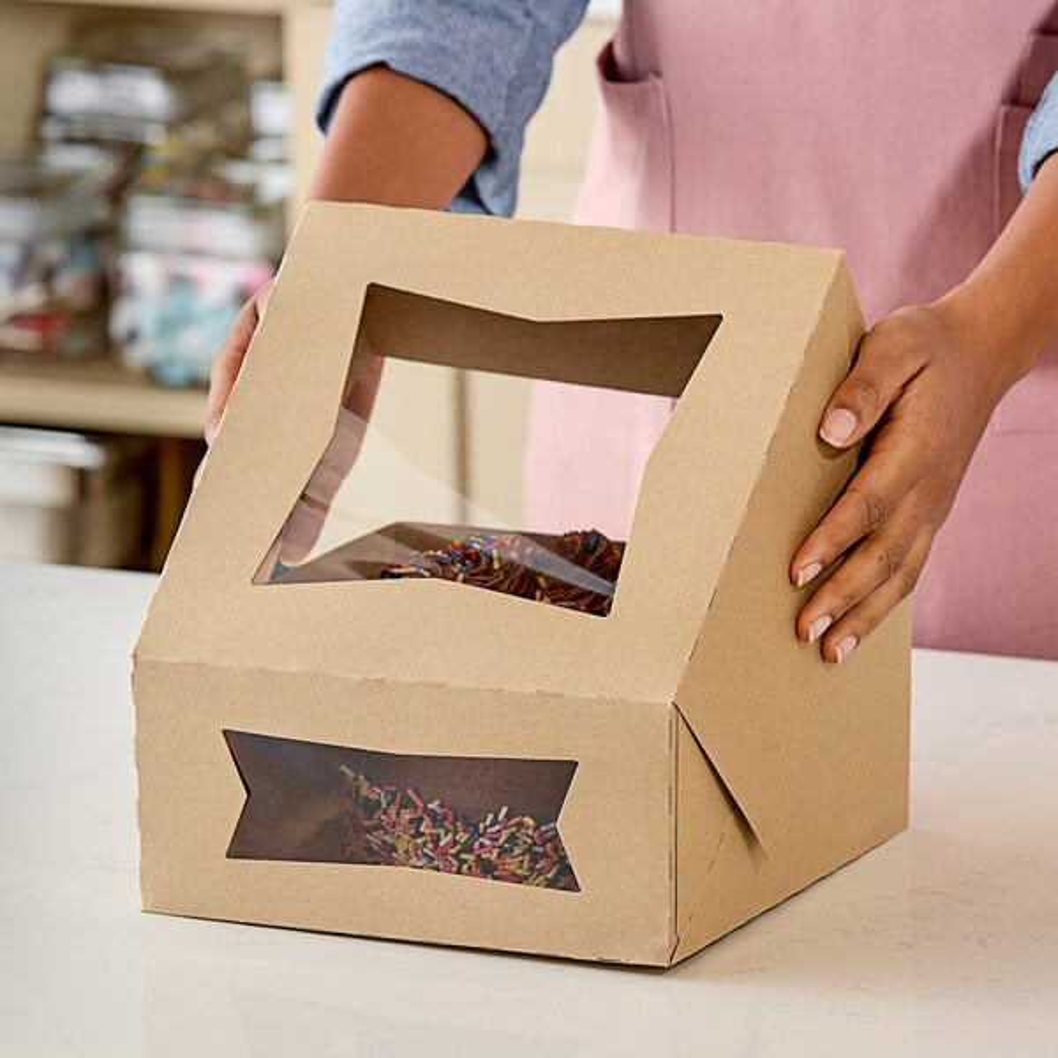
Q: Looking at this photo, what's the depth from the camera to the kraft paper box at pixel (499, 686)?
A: 4.4 ft
